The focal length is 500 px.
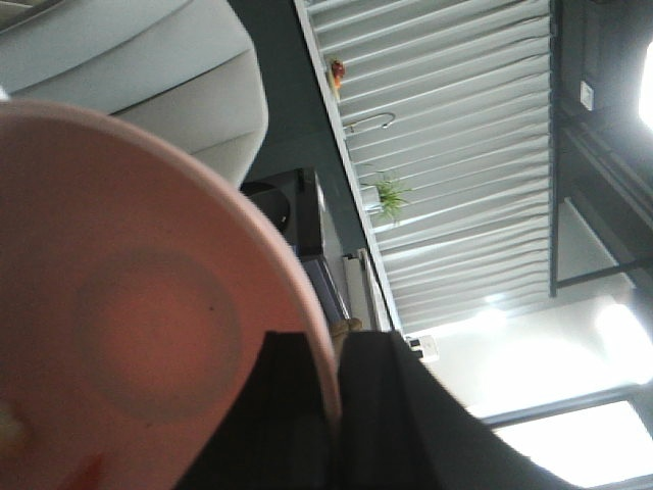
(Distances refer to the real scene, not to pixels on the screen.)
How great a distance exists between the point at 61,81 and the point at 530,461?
3.289ft

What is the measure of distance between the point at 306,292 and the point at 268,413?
25 millimetres

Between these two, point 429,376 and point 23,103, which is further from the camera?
point 23,103

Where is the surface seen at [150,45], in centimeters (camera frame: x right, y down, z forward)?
(-31.2, -33.9, 91.4)

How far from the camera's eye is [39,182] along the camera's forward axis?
0.425 feet

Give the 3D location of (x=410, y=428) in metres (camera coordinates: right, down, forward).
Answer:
(0.014, 0.030, 0.078)

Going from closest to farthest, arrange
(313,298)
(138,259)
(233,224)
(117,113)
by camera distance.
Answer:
(313,298), (233,224), (138,259), (117,113)

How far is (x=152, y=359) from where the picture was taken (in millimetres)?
155

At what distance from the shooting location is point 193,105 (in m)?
1.014

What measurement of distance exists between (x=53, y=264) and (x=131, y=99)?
3.009 feet

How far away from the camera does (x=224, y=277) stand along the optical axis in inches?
5.68

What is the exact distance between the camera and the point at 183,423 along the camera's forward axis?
6.07 inches

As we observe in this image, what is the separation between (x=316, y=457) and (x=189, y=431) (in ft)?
0.308

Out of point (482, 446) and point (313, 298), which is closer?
point (482, 446)

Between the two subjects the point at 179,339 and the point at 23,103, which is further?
the point at 179,339

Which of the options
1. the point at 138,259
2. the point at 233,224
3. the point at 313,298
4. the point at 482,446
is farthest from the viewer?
the point at 138,259

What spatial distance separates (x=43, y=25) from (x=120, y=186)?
0.795 m

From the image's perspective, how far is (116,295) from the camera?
0.153 metres

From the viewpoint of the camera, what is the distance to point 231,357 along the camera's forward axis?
5.94 inches

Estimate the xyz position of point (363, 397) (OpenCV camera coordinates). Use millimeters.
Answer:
(7, 29, 88)

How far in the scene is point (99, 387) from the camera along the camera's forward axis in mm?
158

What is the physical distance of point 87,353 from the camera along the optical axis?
15.8cm

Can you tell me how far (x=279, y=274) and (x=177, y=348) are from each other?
0.233ft
